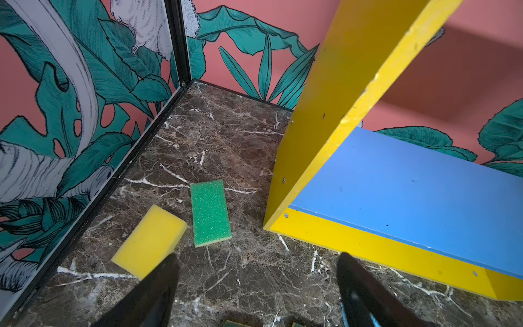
<question>If the bright green sponge at (210, 212) were slid right in the camera's view with the gripper held still, would the two get closer?</question>
<answer>yes</answer>
<question>Suppose a check flags an error unless the yellow sponge at (150, 240) sits left of the gripper from the camera's view. Would the check pass?</question>
<answer>yes</answer>
